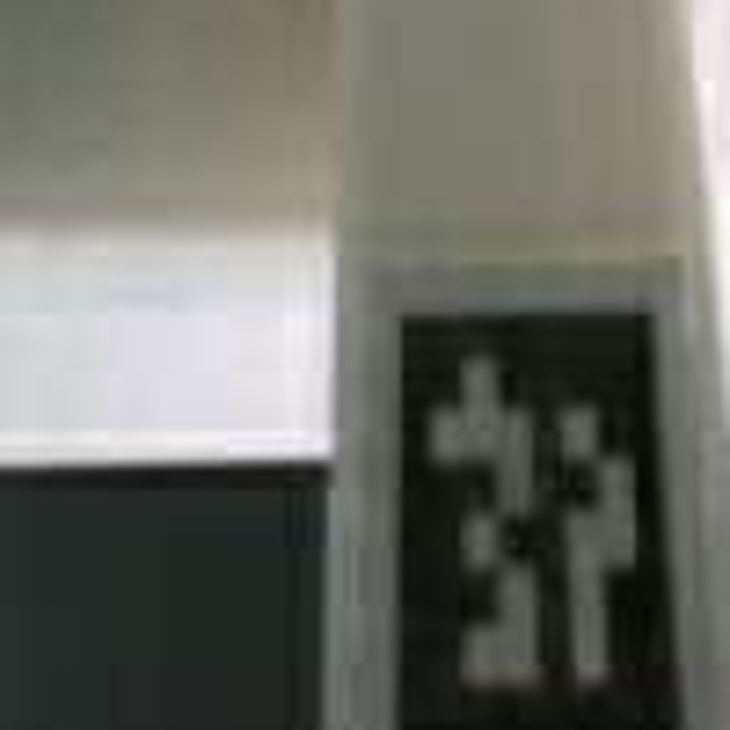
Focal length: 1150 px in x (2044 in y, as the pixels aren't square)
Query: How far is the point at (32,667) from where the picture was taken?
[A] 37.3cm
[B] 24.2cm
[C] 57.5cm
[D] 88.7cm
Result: B
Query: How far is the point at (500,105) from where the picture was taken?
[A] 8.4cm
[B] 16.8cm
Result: A
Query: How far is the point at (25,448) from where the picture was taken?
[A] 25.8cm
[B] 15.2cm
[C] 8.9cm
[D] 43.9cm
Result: B
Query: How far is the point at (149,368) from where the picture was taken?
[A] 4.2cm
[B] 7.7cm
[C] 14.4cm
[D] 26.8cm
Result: C
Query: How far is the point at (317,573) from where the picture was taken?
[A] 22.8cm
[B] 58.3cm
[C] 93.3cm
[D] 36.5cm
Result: A
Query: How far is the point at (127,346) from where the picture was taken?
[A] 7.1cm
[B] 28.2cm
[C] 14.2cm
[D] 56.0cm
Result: C
